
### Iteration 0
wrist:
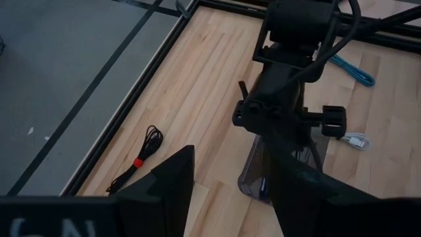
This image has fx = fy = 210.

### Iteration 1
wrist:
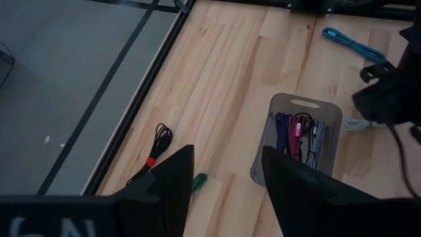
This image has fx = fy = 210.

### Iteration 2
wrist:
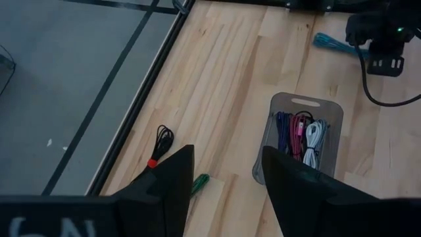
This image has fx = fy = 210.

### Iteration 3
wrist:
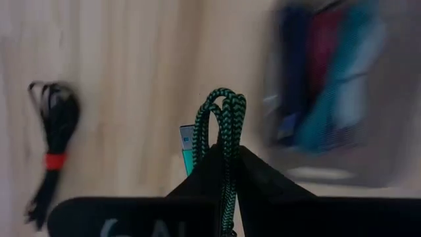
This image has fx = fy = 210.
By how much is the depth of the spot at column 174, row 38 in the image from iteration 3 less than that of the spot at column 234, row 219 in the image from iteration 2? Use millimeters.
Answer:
211 mm
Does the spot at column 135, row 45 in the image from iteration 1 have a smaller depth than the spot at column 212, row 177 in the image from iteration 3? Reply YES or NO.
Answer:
NO
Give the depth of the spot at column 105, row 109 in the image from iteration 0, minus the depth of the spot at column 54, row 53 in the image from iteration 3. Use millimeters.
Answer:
1502 mm
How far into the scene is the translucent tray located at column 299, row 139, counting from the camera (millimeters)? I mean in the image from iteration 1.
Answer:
roughly 471 mm
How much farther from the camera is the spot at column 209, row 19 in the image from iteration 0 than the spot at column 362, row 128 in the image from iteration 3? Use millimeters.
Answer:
439 mm
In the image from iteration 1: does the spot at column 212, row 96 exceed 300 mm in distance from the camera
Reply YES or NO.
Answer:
YES
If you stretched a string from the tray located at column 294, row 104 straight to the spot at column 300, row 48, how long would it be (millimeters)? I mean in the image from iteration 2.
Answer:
roughly 176 mm
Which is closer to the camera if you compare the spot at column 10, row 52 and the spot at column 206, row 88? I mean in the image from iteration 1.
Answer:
the spot at column 206, row 88
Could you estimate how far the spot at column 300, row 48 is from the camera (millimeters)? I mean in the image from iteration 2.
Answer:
roughly 582 mm
